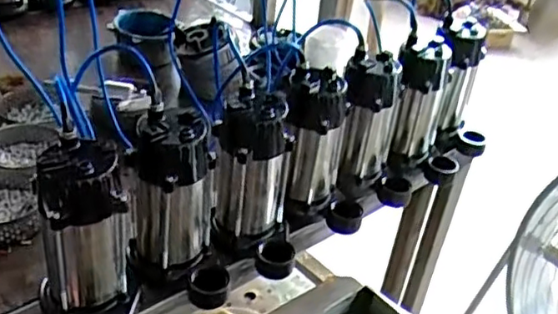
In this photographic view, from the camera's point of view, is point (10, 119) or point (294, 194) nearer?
point (294, 194)

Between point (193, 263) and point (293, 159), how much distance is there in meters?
0.218

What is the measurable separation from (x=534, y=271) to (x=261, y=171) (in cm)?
73.8

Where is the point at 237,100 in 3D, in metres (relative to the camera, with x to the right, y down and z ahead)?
(-0.057, -0.077, 0.866)

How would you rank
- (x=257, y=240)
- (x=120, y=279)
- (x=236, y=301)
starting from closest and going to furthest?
(x=120, y=279) → (x=257, y=240) → (x=236, y=301)

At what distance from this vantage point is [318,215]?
1.012 meters

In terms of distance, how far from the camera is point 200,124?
0.791 metres

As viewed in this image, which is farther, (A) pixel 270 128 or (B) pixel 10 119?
(B) pixel 10 119

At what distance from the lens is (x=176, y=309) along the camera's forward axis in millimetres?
868

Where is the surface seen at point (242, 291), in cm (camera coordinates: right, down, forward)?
(-11.1, 40.3, 191.5)

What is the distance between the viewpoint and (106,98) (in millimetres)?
1188

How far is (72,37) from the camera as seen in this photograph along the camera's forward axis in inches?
56.80

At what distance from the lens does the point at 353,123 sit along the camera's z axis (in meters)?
1.066

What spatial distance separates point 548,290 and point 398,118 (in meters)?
0.507

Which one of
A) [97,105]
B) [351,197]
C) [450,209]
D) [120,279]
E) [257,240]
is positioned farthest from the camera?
[450,209]

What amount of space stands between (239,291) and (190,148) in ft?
4.018

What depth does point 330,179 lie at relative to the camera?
1027 millimetres

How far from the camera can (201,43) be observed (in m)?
1.308

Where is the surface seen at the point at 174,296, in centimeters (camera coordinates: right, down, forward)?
(-14.1, 18.9, 86.0)

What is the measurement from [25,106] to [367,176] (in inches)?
25.11

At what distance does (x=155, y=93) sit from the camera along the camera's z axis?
80.2cm

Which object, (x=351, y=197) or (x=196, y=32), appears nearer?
(x=351, y=197)

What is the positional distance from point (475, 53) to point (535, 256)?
1.452ft
